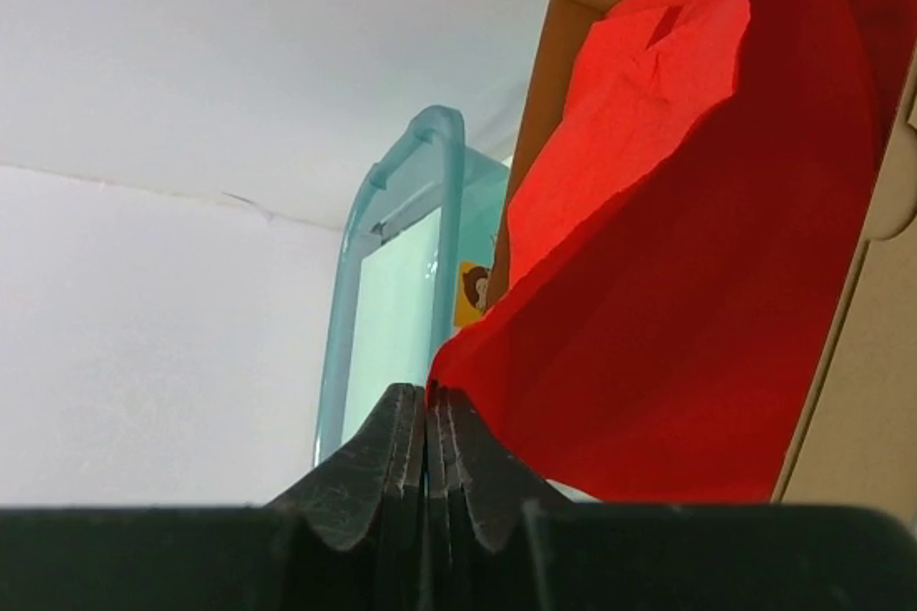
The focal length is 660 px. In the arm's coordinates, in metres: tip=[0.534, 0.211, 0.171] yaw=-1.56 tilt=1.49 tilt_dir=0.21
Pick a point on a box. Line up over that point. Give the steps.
Box: at (886, 385)
Spot straight below the gripper: (747, 439)
Error right in the picture: about 0.024 m
Error up in the picture: about 0.012 m
Picture right, in the arm's axes = (cos(yaw), sin(yaw)) = (cos(-1.56), sin(-1.56)) = (0.011, -1.000)
Picture up, in the arm's axes = (-sin(yaw), cos(yaw)) = (1.000, 0.011)
Move = error right * picture right + error up * picture up = 0.024 * (0.011, -1.000) + 0.012 * (1.000, 0.011) = (0.012, -0.024) m
Target = tip + move = (0.534, 0.211) + (0.012, -0.024) = (0.546, 0.187) m
Distance to move = sqrt(0.012^2 + (-0.024)^2) = 0.027 m
Lined up already (within 0.02 m)? 0.027 >= 0.02, so no
